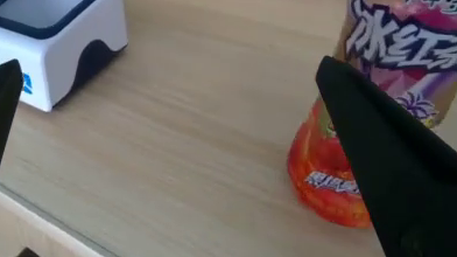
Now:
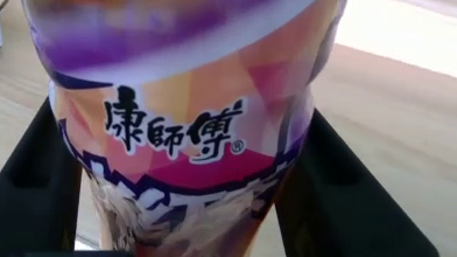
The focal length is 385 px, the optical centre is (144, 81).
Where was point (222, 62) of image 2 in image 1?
moved
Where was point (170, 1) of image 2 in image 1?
moved
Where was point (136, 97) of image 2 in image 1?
moved
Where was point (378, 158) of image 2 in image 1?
out of view
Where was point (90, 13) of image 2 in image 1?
moved
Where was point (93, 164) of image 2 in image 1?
on the gripper
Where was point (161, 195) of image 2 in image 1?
on the gripper
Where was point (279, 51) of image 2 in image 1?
moved
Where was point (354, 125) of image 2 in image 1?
out of view
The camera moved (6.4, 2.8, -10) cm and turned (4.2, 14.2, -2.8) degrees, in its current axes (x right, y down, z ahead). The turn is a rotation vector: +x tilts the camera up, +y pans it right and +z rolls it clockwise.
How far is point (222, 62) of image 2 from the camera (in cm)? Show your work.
Same point in image 1: it moved, so can't triangulate
Depth by eye ≈ 6.1 cm
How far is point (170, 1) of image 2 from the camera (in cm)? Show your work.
Same point in image 1: it moved, so can't triangulate
Depth by eye ≈ 5.6 cm
